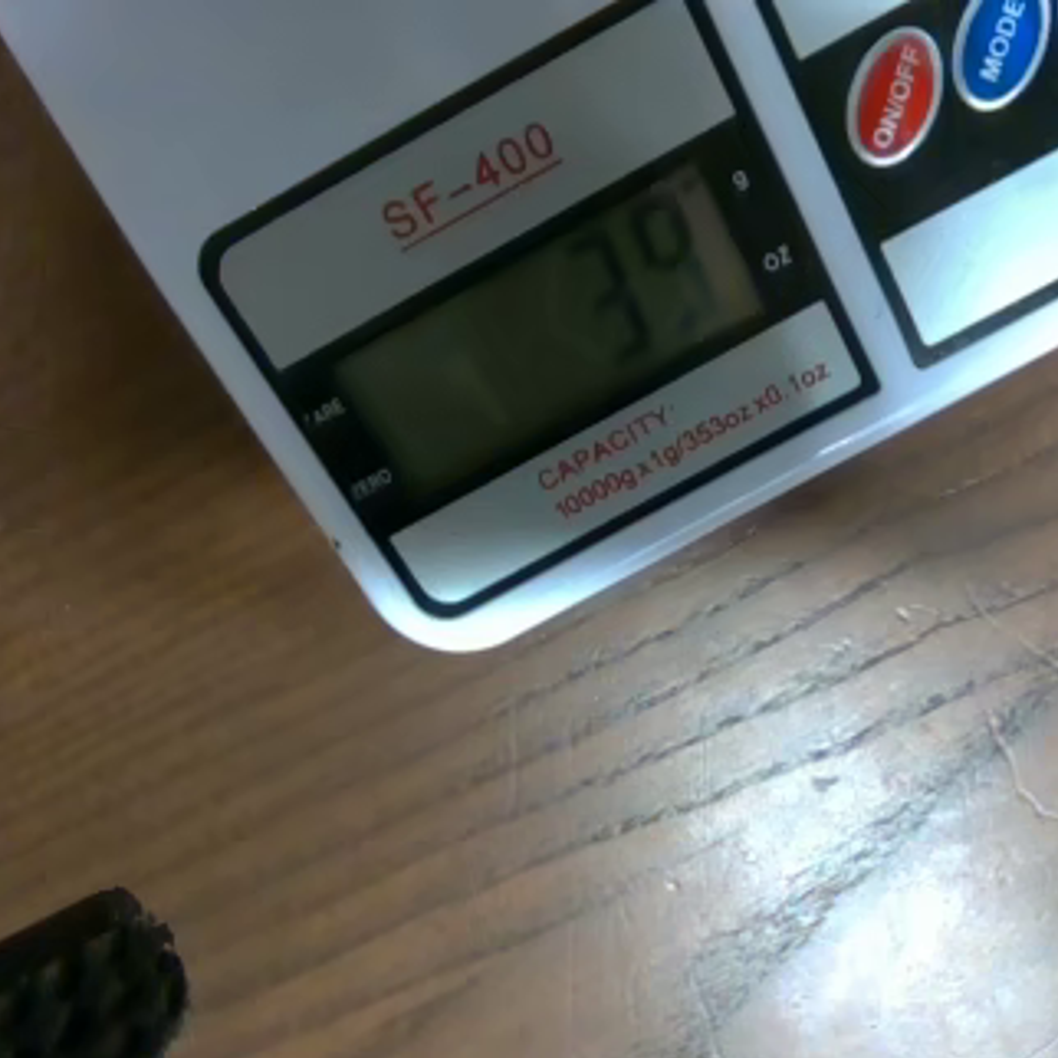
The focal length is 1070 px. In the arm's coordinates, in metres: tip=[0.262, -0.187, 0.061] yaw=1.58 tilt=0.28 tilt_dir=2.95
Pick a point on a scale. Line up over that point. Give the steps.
Scale: pixel (593, 251)
Where the gripper would land: (651, 721)
Gap right in the picture ≈ -0.007 m
Gap up in the picture ≈ 0.068 m
Picture right, in the arm's axes = (cos(yaw), sin(yaw)) = (cos(1.58), sin(1.58)) = (-0.009, 1.000)
Picture up, in the arm's axes = (-sin(yaw), cos(yaw)) = (-1.000, -0.009)
Move = gap right * picture right + gap up * picture up = -0.007 * (-0.009, 1.000) + 0.068 * (-1.000, -0.009) = (-0.068, -0.008) m
Target = tip + move = (0.262, -0.187) + (-0.068, -0.008) = (0.194, -0.195) m
Distance to move = sqrt((-0.068)^2 + (-0.008)^2) = 0.068 m
Already lined up (within 0.02 m)? 0.068 >= 0.02, so no
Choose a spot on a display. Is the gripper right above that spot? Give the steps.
Display: pixel (514, 363)
Where the gripper would land: (651, 721)
Gap right in the picture ≈ -0.018 m
Gap up in the picture ≈ 0.054 m
Picture right, in the arm's axes = (cos(yaw), sin(yaw)) = (cos(1.58), sin(1.58)) = (-0.009, 1.000)
Picture up, in the arm's axes = (-sin(yaw), cos(yaw)) = (-1.000, -0.009)
Move = gap right * picture right + gap up * picture up = -0.018 * (-0.009, 1.000) + 0.054 * (-1.000, -0.009) = (-0.054, -0.018) m
Target = tip + move = (0.262, -0.187) + (-0.054, -0.018) = (0.208, -0.205) m
Distance to move = sqrt((-0.054)^2 + (-0.018)^2) = 0.057 m
Lined up (within 0.02 m)? 0.057 >= 0.02, so no
